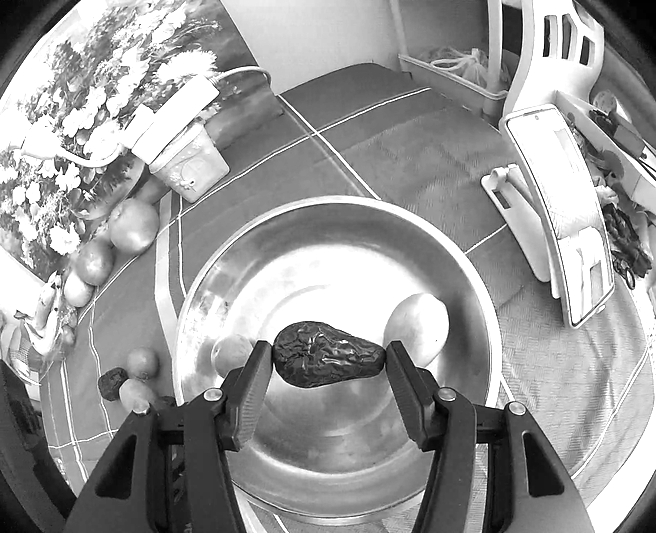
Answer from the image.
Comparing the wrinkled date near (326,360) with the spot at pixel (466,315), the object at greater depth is the spot at pixel (466,315).
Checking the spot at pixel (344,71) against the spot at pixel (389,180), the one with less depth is the spot at pixel (389,180).
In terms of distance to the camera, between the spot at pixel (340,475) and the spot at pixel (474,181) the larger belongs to the spot at pixel (474,181).
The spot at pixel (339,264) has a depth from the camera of nineteen centimetres.
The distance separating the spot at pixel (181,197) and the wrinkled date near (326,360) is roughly thirty-two centimetres.
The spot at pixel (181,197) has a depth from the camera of thirty centimetres.
